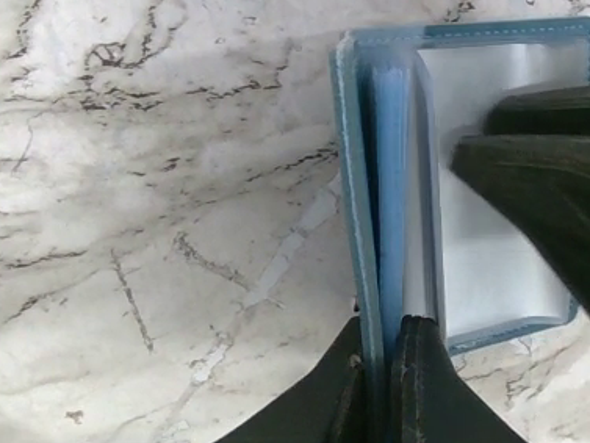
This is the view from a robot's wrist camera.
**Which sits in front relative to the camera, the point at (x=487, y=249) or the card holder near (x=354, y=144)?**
The card holder near (x=354, y=144).

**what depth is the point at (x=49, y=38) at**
6.5 inches.

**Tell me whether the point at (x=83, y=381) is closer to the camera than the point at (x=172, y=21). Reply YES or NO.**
NO.

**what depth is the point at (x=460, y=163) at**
7.0 inches.

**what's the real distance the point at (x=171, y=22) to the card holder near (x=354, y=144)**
2.9 inches.

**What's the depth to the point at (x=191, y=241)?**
7.4 inches.

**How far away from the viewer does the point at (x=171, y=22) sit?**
6.6 inches.

